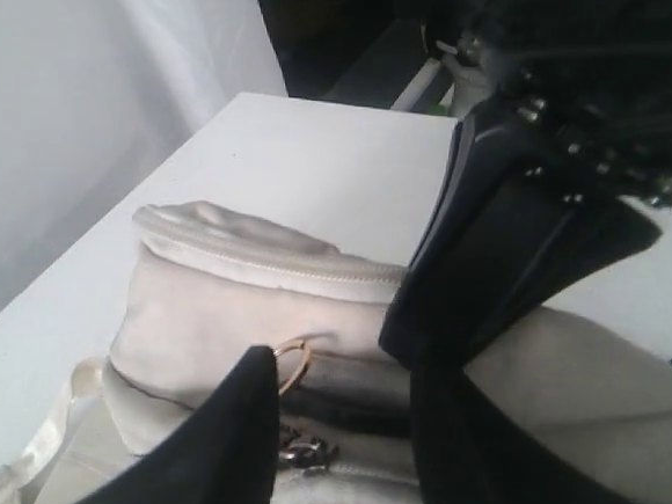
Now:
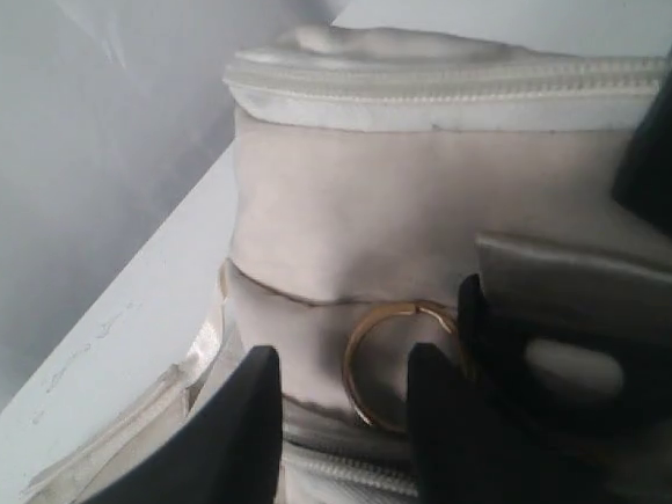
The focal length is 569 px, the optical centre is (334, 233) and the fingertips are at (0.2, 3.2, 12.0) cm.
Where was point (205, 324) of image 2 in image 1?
[45, 424]
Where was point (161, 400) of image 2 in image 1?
out of view
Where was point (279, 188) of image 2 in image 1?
[164, 307]
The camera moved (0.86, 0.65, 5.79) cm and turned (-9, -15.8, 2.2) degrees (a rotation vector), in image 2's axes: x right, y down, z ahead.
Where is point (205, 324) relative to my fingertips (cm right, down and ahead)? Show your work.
Match in image 1: (45, 424)
Lens distortion: small, but the point shifts too little to triangulate reliably
Depth by eye: about 34.2 cm
Right of the camera = (x - centre x) * depth / focal length = (205 - 334) * 34.2 / 569 = -7.8 cm
Down from the camera = (y - centre y) * depth / focal length = (324 - 233) * 34.2 / 569 = 5.5 cm
Offset = (right, down, depth) - fingertips = (-7.8, 5.5, 34.2) - (0.2, 3.2, 12.0) = (-8.0, 2.3, 22.2) cm
Would the fingertips close on that exact spot? no
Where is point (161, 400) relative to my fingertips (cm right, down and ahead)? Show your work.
Match in image 1: out of view, so can't triangulate
Depth by eye: about 33.7 cm
Right of the camera = (x - centre x) * depth / focal length = (161 - 334) * 33.7 / 569 = -10.2 cm
Down from the camera = (y - centre y) * depth / focal length = (400 - 233) * 33.7 / 569 = 9.9 cm
Offset = (right, down, depth) - fingertips = (-10.2, 9.9, 33.7) - (0.2, 3.2, 12.0) = (-10.4, 6.7, 21.7) cm
Would the fingertips close on that exact spot? no
